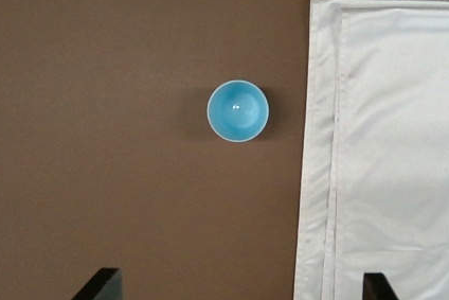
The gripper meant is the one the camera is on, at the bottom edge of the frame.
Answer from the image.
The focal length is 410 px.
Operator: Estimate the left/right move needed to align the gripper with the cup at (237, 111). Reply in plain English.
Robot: The lateral move that lines the hand up with the cup at (237, 111) is 1.4 in to the left.
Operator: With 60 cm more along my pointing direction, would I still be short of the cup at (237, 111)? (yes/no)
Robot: no
